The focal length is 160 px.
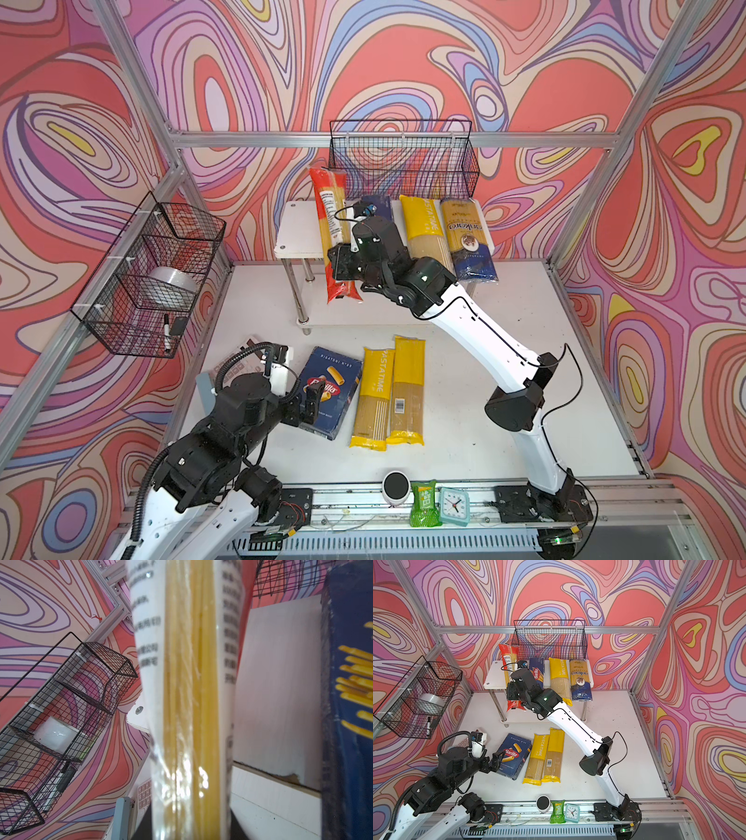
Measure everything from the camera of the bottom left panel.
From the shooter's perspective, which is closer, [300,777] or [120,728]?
[300,777]

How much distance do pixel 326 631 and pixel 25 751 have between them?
56.7 cm

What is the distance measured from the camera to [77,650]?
0.415 meters

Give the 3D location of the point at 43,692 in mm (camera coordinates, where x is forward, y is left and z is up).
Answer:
(365, 337, 16)

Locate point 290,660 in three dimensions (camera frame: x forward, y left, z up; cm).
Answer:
(14.8, -9.8, 3.5)

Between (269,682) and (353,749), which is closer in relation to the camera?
(353,749)

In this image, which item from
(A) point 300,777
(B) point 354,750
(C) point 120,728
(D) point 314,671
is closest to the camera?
(B) point 354,750

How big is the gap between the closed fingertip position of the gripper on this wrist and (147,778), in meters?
0.517

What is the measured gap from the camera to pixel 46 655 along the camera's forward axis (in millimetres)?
369

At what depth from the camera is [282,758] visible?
108 mm

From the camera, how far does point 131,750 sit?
2.041 ft

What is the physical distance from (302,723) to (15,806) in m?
0.612

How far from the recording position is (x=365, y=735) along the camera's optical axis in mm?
73

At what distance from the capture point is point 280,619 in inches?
7.26

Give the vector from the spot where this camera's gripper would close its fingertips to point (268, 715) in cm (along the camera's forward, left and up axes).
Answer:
(3.5, -6.9, 3.9)

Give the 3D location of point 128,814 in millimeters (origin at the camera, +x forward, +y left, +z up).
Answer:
(480, 178, -329)

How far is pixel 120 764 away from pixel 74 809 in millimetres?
171

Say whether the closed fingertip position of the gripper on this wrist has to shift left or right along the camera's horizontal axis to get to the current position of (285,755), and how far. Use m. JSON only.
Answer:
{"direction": "right", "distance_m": 0.070}

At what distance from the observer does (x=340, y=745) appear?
2.98 inches

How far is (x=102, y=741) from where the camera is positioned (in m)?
0.536

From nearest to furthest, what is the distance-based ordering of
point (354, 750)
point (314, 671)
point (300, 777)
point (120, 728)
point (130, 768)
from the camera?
point (354, 750), point (300, 777), point (314, 671), point (120, 728), point (130, 768)

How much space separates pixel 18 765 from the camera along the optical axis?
36.4 centimetres

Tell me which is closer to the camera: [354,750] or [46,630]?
[354,750]

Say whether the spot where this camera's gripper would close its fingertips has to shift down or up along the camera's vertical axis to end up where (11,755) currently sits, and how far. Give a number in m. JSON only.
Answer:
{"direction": "down", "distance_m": 0.068}

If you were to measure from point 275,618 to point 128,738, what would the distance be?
23.00 inches

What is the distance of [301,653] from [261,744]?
0.303 ft

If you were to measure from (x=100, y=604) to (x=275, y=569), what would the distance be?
471mm
